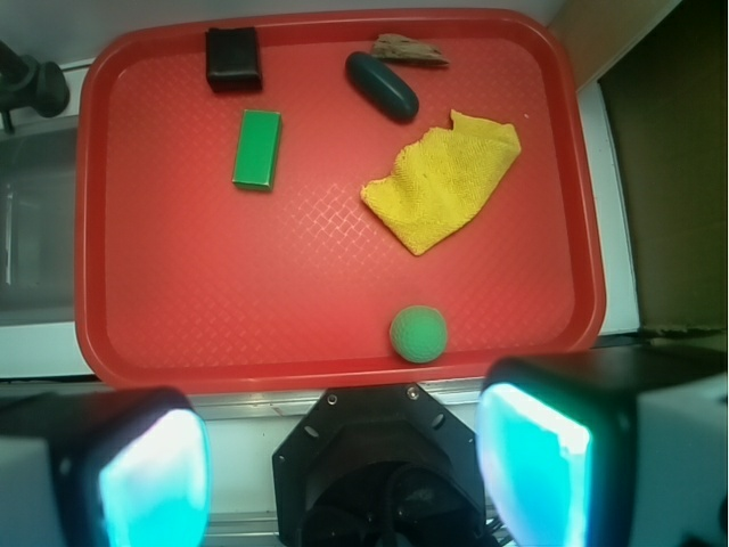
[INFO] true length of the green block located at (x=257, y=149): 63 millimeters.
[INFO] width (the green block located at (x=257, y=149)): 31 millimeters.
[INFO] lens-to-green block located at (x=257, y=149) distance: 282 millimeters.
